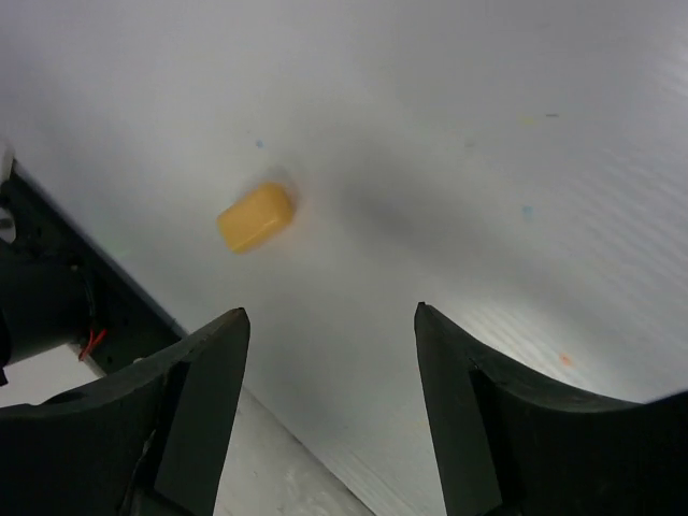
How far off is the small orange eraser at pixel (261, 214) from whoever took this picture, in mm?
Estimated at 208 millimetres.
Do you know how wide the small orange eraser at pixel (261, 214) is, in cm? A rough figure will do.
Just about 2 centimetres.
